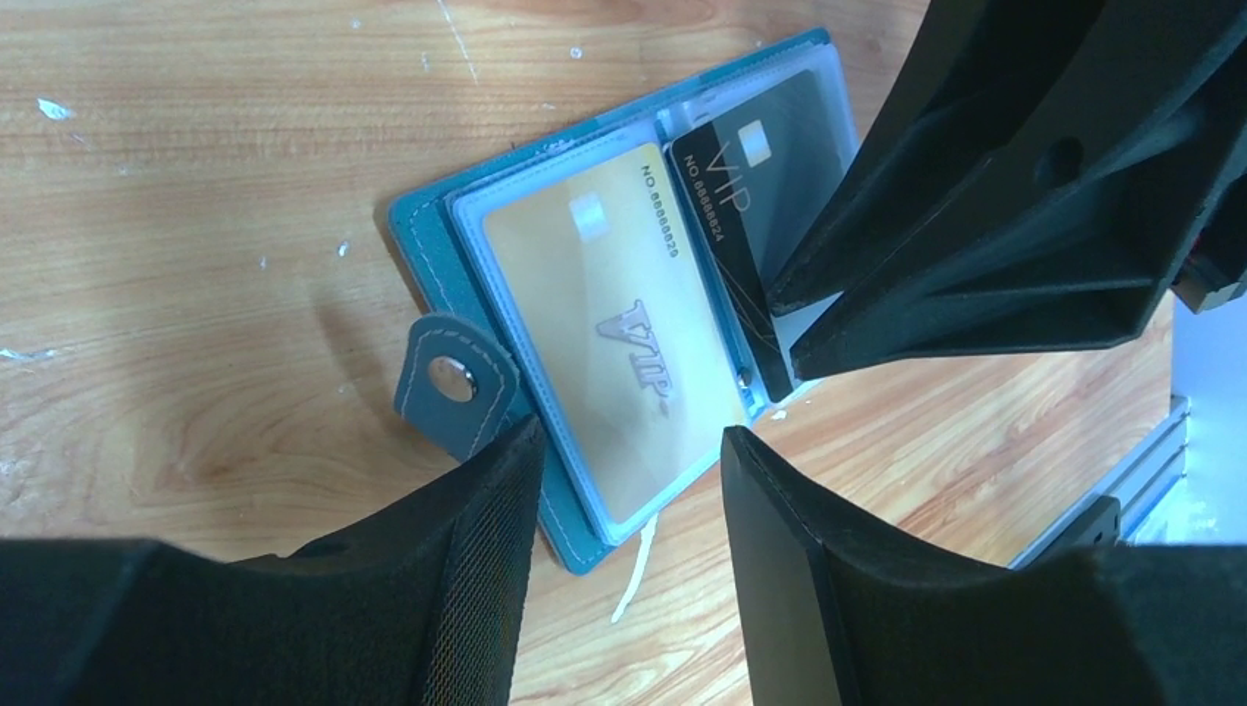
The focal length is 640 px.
how long the gold card at (590, 239) in real life 3.4 in.
Can you tell how far the gold card at (590, 239) is from the camera? 6.0 in.
Depth of the small white scrap at (58, 113) from the viewer? 4.0 in.
How far is the thin white scrap at (652, 525) from the gold card at (590, 239)? 3.4 in.
Depth to the black card at (755, 162), please. 7.0 in.
